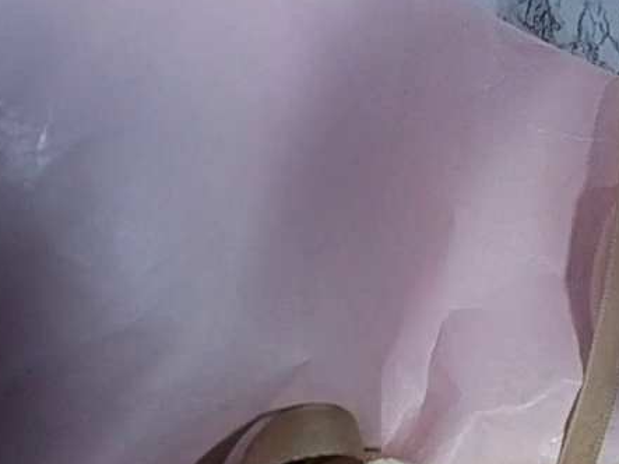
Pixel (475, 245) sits 11.7 centimetres from the camera.
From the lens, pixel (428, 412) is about 10.0 centimetres away.
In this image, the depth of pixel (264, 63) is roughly 13.4 centimetres.
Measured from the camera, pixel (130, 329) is 10.3 centimetres away.
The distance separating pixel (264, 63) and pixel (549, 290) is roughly 10.3 centimetres.
